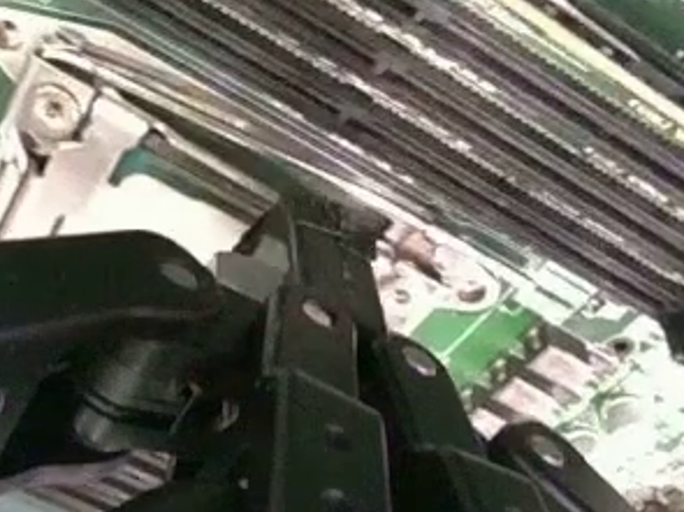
range to the cover at (x=54, y=130) ... 152 mm
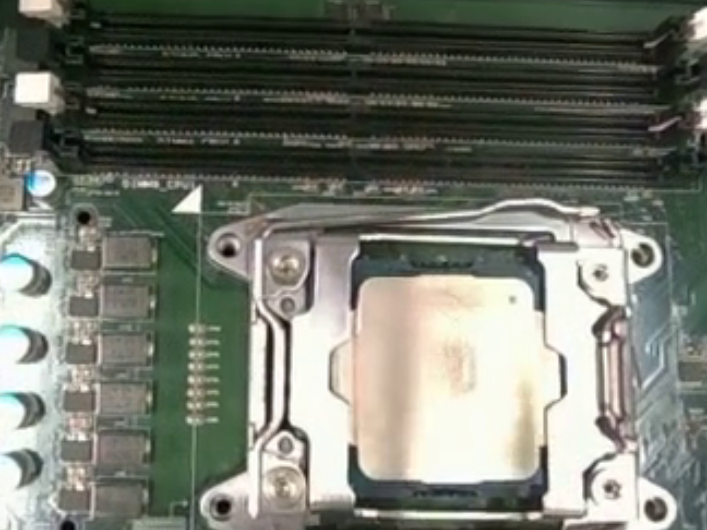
range to the cpu cover at (x=417, y=227) ... 195 mm
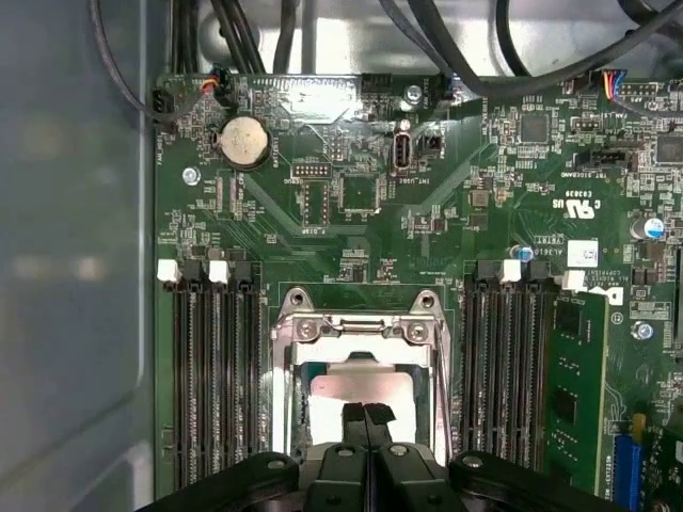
range to the green circuit board at (x=352, y=228) ... 182 mm
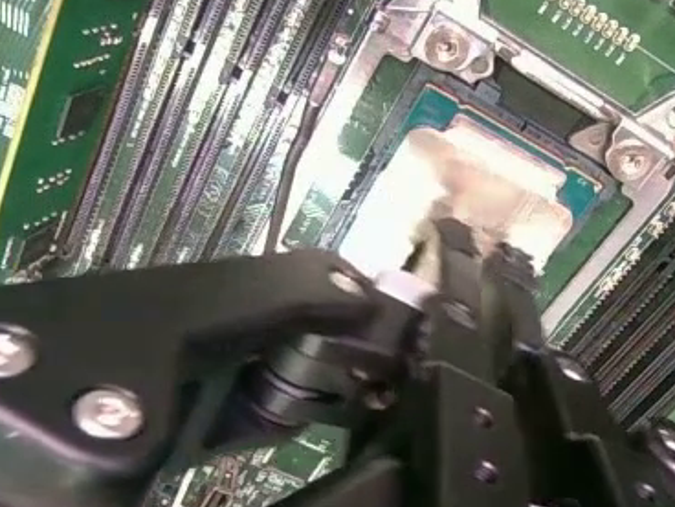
range to the spot at (x=497, y=96) ... 152 mm
